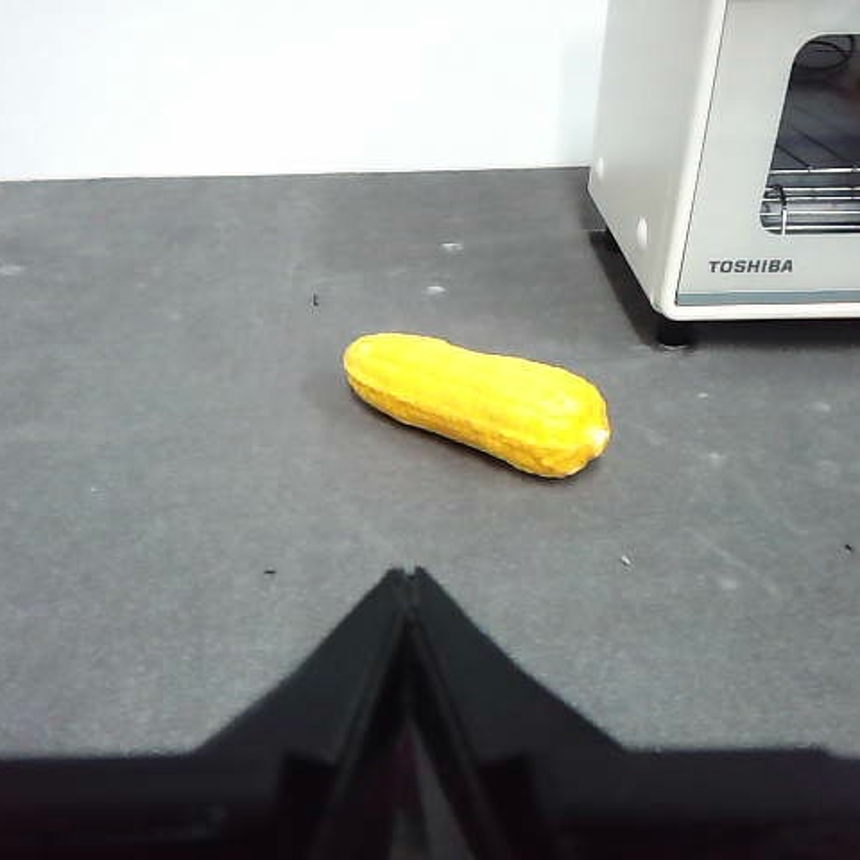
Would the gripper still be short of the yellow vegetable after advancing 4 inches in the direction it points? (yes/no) yes
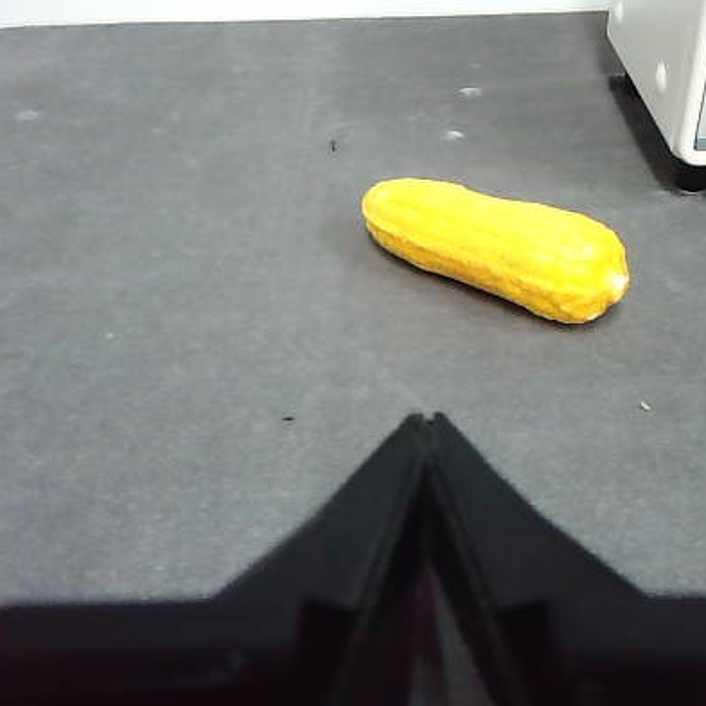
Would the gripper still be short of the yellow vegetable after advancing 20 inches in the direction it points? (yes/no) no
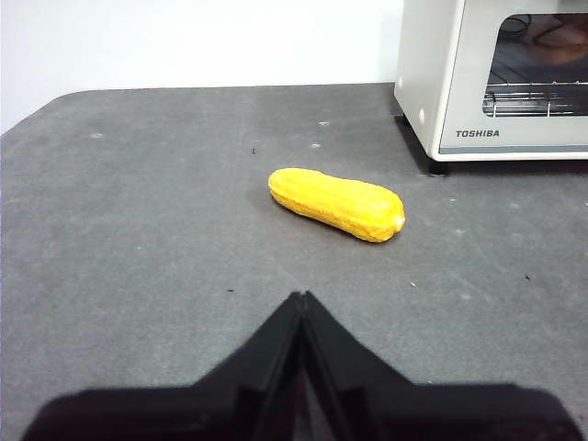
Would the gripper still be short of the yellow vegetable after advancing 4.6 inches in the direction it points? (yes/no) yes
